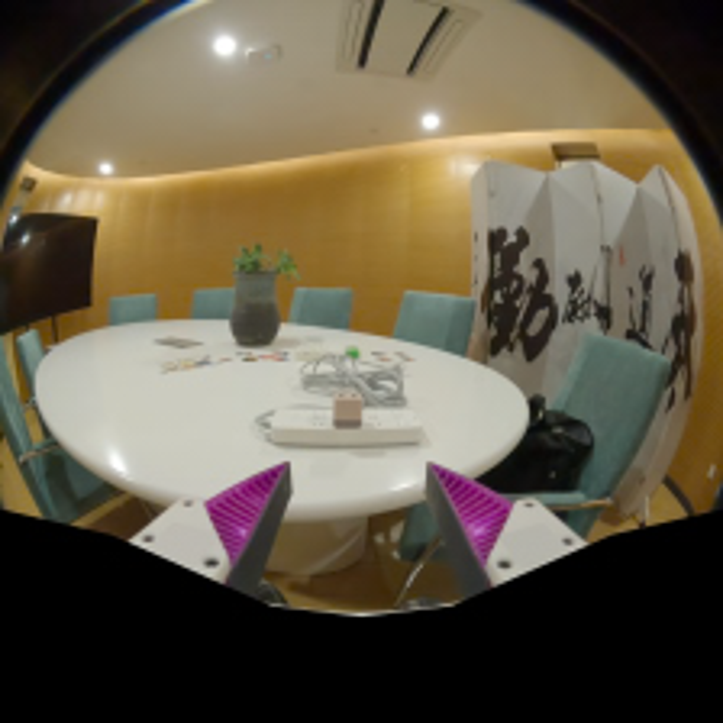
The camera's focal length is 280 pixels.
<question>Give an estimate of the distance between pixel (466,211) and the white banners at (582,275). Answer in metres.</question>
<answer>1.616m</answer>
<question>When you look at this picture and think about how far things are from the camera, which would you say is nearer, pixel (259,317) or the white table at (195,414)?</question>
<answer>the white table at (195,414)</answer>
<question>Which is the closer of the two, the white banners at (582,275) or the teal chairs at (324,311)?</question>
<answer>the white banners</answer>
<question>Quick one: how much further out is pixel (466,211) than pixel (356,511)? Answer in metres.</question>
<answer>2.051m</answer>
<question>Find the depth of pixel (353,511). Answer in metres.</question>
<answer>0.277m</answer>
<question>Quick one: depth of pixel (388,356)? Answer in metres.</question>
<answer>0.958m</answer>
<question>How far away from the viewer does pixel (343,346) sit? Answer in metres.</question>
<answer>1.078m</answer>
